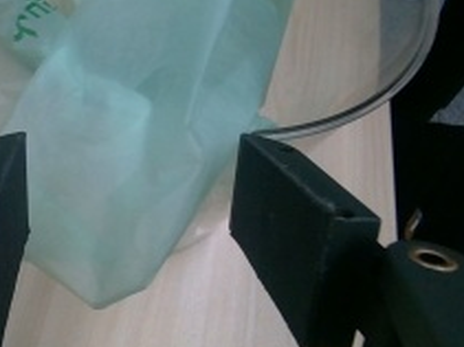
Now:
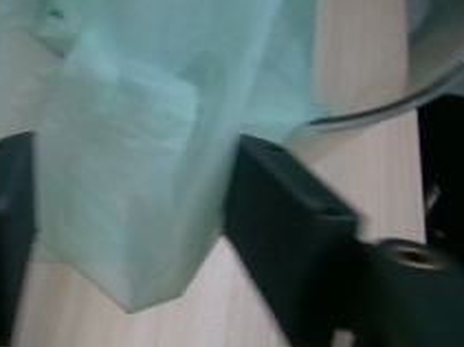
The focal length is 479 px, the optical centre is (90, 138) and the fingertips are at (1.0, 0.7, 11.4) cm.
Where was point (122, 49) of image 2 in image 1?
[86, 65]
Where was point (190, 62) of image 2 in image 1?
[147, 77]
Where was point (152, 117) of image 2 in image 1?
[112, 126]
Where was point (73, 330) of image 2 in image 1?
[55, 338]
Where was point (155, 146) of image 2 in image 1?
[114, 153]
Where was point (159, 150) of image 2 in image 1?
[118, 157]
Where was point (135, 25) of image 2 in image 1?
[99, 43]
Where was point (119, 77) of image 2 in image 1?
[83, 90]
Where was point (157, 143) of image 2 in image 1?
[116, 151]
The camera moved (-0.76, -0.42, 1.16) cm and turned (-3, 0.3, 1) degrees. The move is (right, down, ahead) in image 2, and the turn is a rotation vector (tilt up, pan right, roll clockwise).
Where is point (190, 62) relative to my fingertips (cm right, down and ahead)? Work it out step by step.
Same point in image 1: (147, 77)
Lens distortion: small
Corrected for the turn = (147, 77) rotated by (3, -0.3, -1) degrees = (144, 50)
Parallax in x = 144 - 190 = -46 px
Pixels from centre = 144 - 90 = 54 px
Depth = (focal length * move right - pixels from centre * move ahead) / parallax = (479 * (-0.76) - 54 * 1.16) / (-46) = (-364.04 - 62.64) / (-46) = -426.68 / (-46) = 9.3 cm
Right of the camera = (x - centre x) * depth / focal length = (190 - 90) * 9.3 / 479 = 1.9 cm
Down from the camera = (y - centre y) * depth / focal length = (62 - 138) * 9.3 / 479 = -1.5 cm
Offset = (right, down, depth) - fingertips = (1.9, -1.5, 9.3) - (1.0, 0.7, 11.4) = (0.9, -2.2, -2.1) cm
Would the fingertips close on that exact spot? no
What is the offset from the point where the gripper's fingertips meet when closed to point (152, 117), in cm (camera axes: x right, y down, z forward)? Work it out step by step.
Same point in image 1: (112, 126)
Lens distortion: small
Corrected for the turn = (112, 126) rotated by (3, -0.3, -1) degrees = (109, 100)
Parallax in x = 109 - 152 = -43 px
Pixels from centre = 109 - 90 = 19 px
Depth = (focal length * move right - pixels from centre * move ahead) / parallax = (479 * (-0.76) - 19 * 1.16) / (-43) = (-364.04 - 22.04) / (-43) = -386.08 / (-43) = 9.0 cm
Right of the camera = (x - centre x) * depth / focal length = (152 - 90) * 9.0 / 479 = 1.2 cm
Down from the camera = (y - centre y) * depth / focal length = (117 - 138) * 9.0 / 479 = -0.4 cm
Offset = (right, down, depth) - fingertips = (1.2, -0.4, 9.0) - (1.0, 0.7, 11.4) = (0.2, -1.1, -2.4) cm
Would the fingertips close on that exact spot? no
